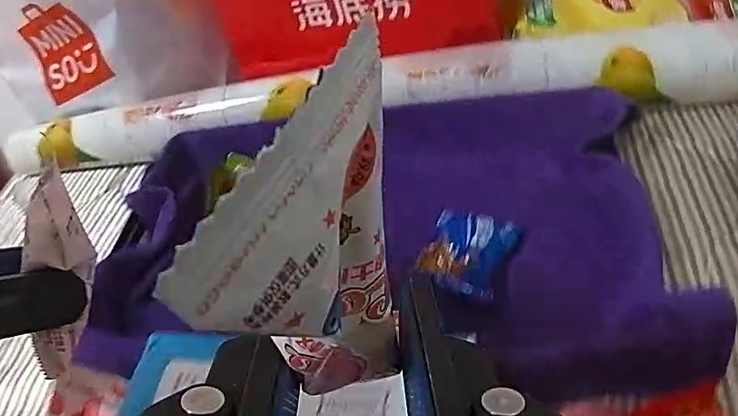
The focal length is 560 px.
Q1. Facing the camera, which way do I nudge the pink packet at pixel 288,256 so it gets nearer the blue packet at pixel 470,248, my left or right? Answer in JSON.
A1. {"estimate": "left"}

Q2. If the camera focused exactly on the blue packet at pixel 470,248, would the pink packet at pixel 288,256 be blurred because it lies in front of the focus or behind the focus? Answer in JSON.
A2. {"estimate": "in front of the focus"}

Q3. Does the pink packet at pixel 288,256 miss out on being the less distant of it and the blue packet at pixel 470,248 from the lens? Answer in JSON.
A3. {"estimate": "no"}

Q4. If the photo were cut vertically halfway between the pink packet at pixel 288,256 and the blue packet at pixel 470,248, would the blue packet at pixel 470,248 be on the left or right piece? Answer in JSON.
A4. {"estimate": "right"}

